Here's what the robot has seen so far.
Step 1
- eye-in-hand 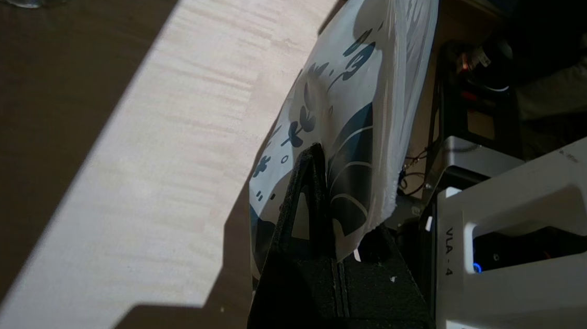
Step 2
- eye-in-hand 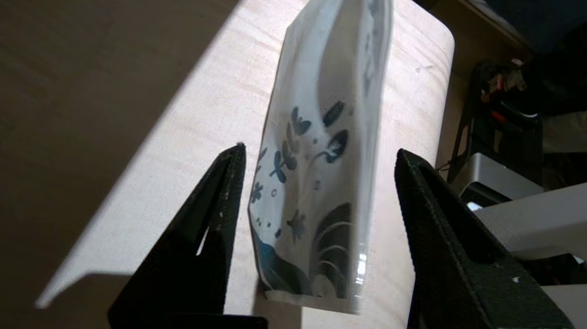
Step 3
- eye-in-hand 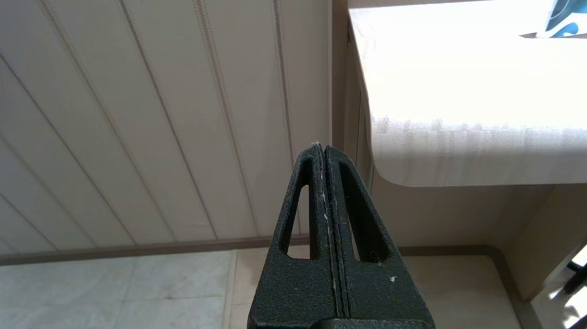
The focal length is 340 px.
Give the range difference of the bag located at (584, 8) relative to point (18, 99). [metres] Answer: Approximately -0.426 metres
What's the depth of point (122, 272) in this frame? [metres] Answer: Approximately 1.151 metres
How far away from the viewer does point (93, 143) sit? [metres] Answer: Approximately 0.806 metres
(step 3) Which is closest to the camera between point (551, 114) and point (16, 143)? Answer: Point (551, 114)
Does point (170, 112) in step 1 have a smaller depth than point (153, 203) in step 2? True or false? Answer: False
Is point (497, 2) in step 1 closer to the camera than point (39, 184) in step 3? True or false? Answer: False
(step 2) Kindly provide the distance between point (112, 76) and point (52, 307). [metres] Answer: Approximately 0.121 metres
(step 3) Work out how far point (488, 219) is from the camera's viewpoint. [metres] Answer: Approximately 0.922 metres
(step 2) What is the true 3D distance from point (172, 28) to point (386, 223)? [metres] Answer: Approximately 0.192 metres
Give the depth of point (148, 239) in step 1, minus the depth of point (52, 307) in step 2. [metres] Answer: 0.047 metres
